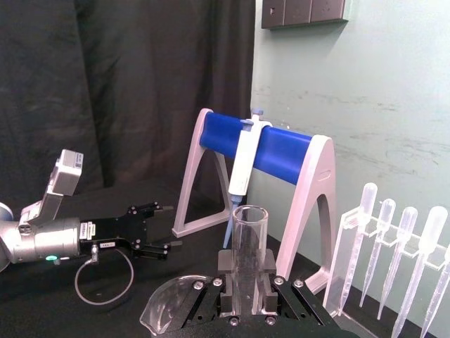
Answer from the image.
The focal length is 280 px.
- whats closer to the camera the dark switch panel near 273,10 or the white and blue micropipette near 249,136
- the white and blue micropipette
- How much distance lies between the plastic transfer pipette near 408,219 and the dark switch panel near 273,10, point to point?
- ~71.0 cm
